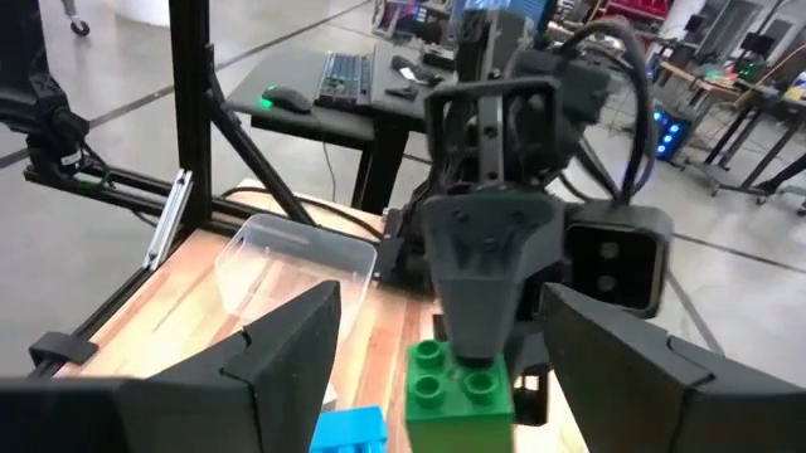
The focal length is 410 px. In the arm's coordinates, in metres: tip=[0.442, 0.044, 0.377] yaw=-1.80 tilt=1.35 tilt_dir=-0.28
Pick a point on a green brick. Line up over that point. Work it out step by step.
Green brick: at (460, 413)
Spot straight below the gripper: (408, 379)
Gap right in the image ≈ 0.016 m
Gap up in the image ≈ -0.010 m
Image right, in the arm's axes = (cos(yaw), sin(yaw)) = (cos(-1.80), sin(-1.80)) = (-0.227, -0.974)
Image up, in the arm's axes = (-sin(yaw), cos(yaw)) = (0.974, -0.227)
Move = gap right · image right + gap up · image up = 0.016 · (-0.227, -0.974) + (-0.010) · (0.974, -0.227) = (-0.013, -0.013) m
New position = tip + move = (0.442, 0.044) + (-0.013, -0.013) = (0.429, 0.031) m
Distance to move = √((-0.013)² + (-0.013)²) = 0.018 m
Already lined up (within 0.02 m)? 0.018 < 0.02, so yes
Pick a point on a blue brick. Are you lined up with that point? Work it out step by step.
Blue brick: at (350, 429)
Spot straight below the gripper: (408, 379)
Gap right in the image ≈ 0.021 m (measured in the arm's xy plane; from this camera angle, the point appears left of the landing spot)
Gap up in the image ≈ 0.166 m (measured in the arm's xy plane; from this camera angle, the point appears below the landing spot)
Image right, in the arm's axes = (cos(yaw), sin(yaw)) = (cos(-1.80), sin(-1.80)) = (-0.227, -0.974)
Image up, in the arm's axes = (-sin(yaw), cos(yaw)) = (0.974, -0.227)
Move = gap right · image right + gap up · image up = 0.021 · (-0.227, -0.974) + 0.166 · (0.974, -0.227) = (0.157, -0.058) m
New position = tip + move = (0.442, 0.044) + (0.157, -0.058) = (0.599, -0.014) m
Distance to move = √(0.157² + (-0.058)²) = 0.167 m
Lined up (within 0.02 m)? 0.167 ≥ 0.02, so no
